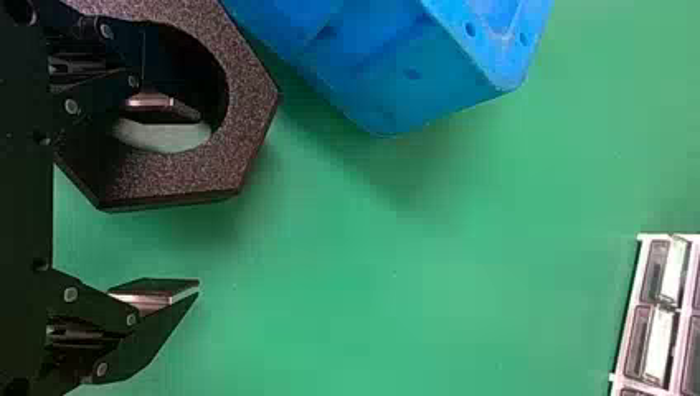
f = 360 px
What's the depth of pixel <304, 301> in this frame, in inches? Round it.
8 inches

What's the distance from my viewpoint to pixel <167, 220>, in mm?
174 millimeters

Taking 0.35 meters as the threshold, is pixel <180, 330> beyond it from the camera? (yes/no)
no

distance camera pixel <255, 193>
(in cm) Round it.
20 centimeters

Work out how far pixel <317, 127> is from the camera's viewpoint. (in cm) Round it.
22 centimeters

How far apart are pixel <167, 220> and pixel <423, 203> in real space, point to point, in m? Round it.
0.16 meters

